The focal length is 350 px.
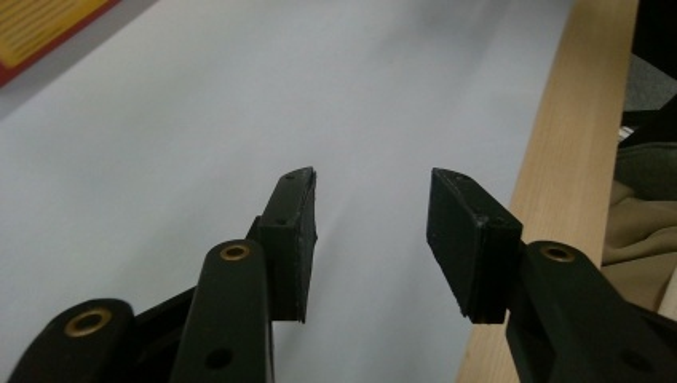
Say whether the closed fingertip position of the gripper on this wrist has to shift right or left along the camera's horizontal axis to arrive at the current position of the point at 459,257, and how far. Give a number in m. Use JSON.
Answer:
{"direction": "right", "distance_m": 0.019}

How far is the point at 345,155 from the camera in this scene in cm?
18.3

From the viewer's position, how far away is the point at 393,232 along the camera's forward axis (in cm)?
17.2

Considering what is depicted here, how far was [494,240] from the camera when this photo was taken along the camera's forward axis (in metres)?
0.073

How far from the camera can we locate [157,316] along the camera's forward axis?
0.066m

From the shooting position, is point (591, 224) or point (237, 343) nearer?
point (237, 343)

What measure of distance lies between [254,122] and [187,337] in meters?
0.142

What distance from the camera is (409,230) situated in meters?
0.174

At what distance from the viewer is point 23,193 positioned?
0.146 metres

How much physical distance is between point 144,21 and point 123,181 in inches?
3.79

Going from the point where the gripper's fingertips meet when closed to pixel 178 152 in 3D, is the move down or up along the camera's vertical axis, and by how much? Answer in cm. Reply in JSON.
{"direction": "up", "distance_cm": 2.5}

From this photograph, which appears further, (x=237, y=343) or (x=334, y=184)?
(x=334, y=184)

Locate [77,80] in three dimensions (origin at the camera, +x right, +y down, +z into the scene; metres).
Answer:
(-0.128, -0.055, 0.169)

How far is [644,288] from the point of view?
21.0 cm

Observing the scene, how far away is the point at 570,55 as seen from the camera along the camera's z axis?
0.278 meters

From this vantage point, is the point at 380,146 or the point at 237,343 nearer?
the point at 237,343

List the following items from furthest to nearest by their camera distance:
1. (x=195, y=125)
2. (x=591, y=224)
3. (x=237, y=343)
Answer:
(x=591, y=224) > (x=195, y=125) > (x=237, y=343)

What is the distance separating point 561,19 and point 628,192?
0.493ft

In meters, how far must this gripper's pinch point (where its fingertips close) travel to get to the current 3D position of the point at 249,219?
0.070

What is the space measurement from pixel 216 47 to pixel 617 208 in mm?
285

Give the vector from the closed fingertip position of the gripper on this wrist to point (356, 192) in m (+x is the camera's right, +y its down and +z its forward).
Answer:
(0.000, -0.006, 0.064)

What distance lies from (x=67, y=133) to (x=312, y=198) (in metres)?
0.133

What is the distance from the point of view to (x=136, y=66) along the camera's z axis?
179mm

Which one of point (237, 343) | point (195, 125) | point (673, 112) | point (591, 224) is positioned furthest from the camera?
point (673, 112)

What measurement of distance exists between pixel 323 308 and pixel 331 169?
68mm

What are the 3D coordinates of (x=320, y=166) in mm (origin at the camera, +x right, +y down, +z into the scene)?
(-9, -12, 178)

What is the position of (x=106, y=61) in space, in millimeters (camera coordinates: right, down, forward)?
(-119, -67, 176)
